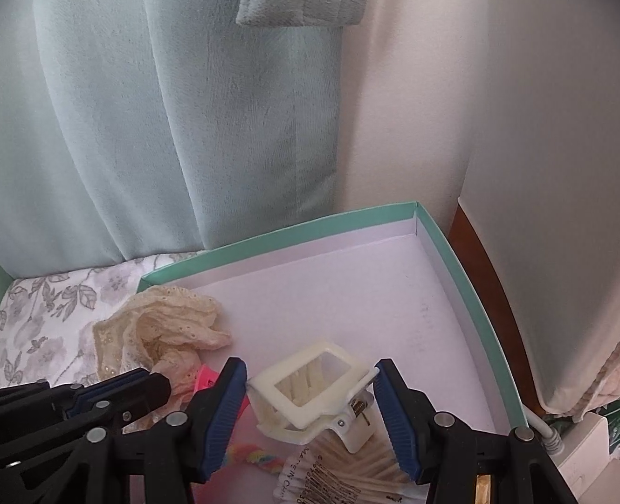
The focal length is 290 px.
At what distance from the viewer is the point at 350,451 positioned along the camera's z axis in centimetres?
9.3

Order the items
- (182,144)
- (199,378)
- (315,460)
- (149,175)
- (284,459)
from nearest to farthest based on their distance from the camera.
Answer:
(315,460)
(284,459)
(199,378)
(182,144)
(149,175)

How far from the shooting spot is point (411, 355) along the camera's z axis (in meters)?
0.148

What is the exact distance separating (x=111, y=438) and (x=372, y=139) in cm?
25.6

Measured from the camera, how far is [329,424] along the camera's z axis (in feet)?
0.327

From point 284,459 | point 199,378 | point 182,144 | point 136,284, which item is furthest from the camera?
point 136,284

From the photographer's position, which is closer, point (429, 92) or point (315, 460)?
point (315, 460)

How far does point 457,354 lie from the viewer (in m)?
0.141

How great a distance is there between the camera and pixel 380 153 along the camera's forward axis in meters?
0.238

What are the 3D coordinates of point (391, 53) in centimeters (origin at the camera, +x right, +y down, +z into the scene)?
(6.2, -15.6, 17.8)

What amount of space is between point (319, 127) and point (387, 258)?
10.8 cm

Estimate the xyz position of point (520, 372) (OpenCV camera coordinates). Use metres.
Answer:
(0.134, 0.070, 0.133)

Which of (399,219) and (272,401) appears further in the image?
(399,219)

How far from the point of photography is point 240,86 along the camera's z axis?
0.528 ft

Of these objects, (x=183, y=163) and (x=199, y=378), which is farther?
(x=183, y=163)

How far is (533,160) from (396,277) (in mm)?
121

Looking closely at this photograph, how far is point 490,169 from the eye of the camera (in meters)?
0.174

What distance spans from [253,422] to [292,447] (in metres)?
0.027

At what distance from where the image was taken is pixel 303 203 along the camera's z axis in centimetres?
25.0

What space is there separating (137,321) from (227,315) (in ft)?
0.223

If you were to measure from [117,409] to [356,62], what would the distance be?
0.856ft

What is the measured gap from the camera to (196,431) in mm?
64

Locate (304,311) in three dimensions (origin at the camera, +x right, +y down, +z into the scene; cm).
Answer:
(-0.4, 3.9, 18.3)
